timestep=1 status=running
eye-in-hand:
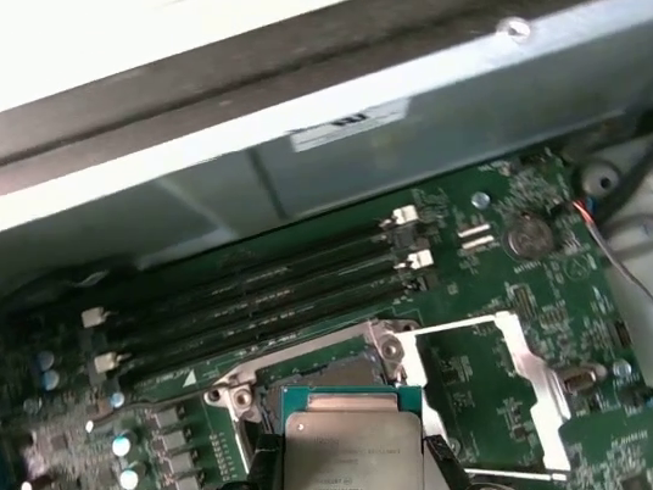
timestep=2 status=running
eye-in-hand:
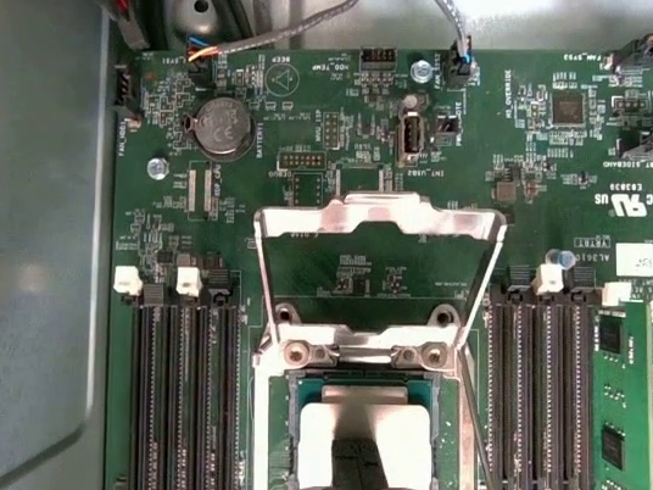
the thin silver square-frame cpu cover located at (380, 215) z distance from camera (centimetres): 12
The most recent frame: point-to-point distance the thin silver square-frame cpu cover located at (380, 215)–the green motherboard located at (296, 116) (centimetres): 7
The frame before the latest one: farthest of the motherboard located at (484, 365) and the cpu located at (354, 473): motherboard
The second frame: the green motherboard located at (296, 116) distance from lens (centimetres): 17
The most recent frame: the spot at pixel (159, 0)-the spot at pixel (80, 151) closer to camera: spot at pixel (80, 151)
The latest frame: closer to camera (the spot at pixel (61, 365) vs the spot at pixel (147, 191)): spot at pixel (61, 365)
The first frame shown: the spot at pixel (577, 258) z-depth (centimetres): 23
